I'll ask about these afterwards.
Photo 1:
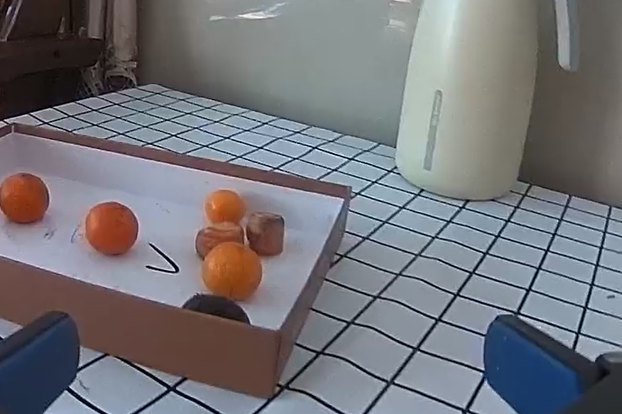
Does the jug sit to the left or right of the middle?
right
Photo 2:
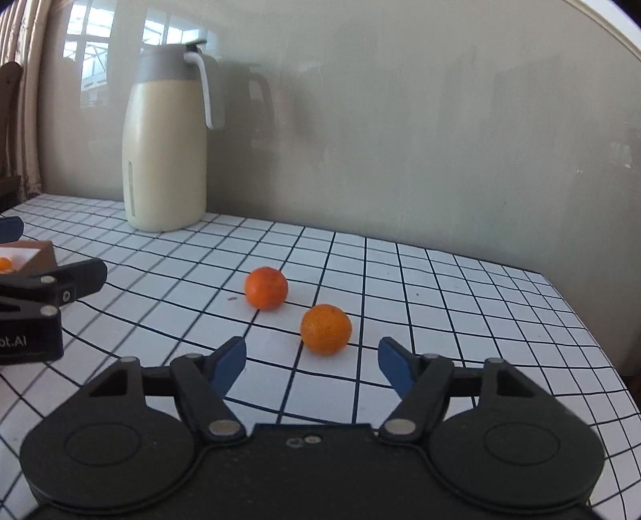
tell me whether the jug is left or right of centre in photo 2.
left
